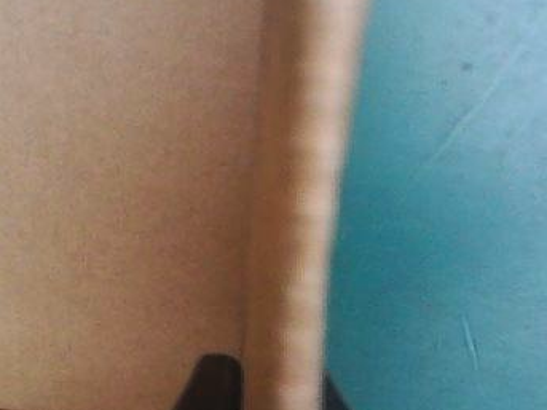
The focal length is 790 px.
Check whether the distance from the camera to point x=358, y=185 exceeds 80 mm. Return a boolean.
true
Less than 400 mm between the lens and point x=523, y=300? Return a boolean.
true
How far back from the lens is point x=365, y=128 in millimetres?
about 153 mm
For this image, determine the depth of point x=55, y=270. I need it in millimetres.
about 170 mm
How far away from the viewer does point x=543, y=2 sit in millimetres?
about 147 mm
